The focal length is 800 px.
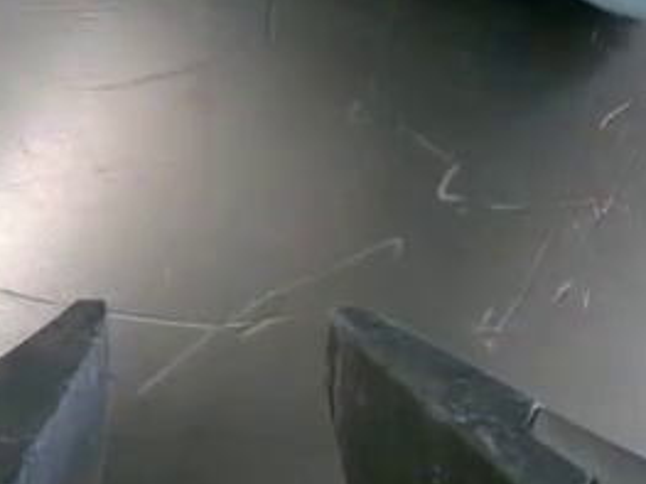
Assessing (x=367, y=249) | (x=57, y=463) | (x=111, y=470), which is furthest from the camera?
(x=367, y=249)

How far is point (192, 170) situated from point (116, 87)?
0.083 ft

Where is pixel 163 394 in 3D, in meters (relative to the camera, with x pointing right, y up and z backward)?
(-0.032, -0.031, -0.160)

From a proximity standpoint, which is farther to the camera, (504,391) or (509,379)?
(509,379)

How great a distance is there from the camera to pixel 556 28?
0.203 m

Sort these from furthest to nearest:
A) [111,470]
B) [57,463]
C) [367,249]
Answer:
[367,249]
[111,470]
[57,463]

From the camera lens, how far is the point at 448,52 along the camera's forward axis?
0.193 meters

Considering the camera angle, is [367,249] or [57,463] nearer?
[57,463]

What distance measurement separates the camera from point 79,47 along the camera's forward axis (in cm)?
16.9

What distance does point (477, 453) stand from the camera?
0.234 ft

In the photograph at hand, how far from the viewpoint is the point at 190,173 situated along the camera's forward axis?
0.170 m

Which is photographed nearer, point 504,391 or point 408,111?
point 504,391

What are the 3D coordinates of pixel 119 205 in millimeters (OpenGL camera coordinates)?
(-43, 8, -165)

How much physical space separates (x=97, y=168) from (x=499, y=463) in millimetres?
118

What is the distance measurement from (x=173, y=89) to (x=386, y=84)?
4.9cm

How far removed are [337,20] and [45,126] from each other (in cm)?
7.2

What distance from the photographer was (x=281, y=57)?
0.182 m

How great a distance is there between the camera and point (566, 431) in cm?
7.7

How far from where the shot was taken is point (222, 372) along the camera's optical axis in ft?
0.537

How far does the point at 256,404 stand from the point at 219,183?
4.7cm

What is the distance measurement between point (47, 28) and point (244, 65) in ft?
0.148

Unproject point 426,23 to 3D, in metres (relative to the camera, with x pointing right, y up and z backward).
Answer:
(0.023, 0.051, -0.194)

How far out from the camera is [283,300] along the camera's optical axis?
170 mm
